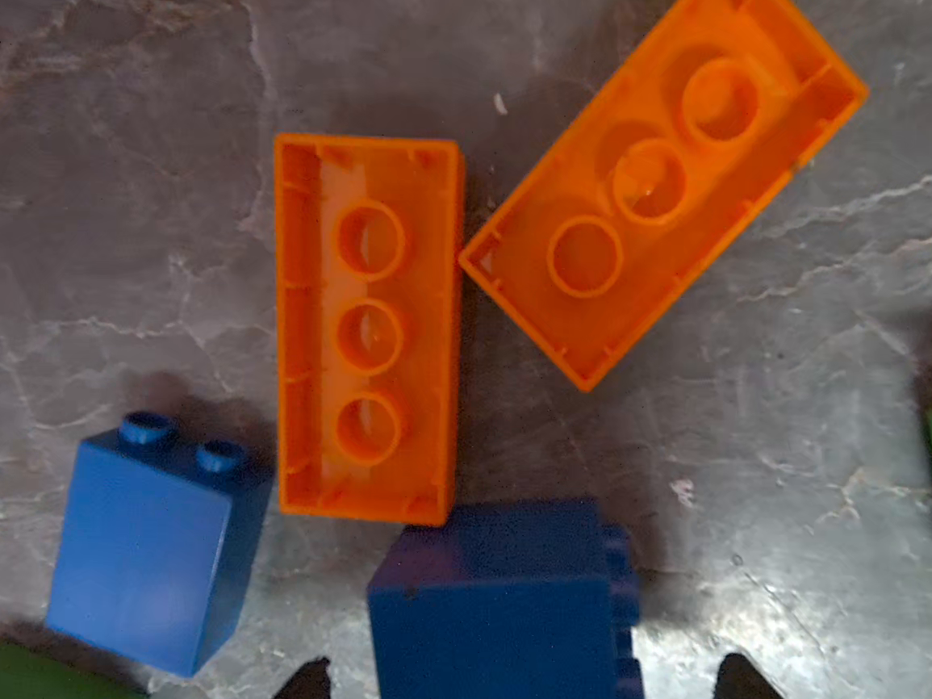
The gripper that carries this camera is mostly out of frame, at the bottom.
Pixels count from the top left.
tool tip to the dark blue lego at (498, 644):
1.4 cm.
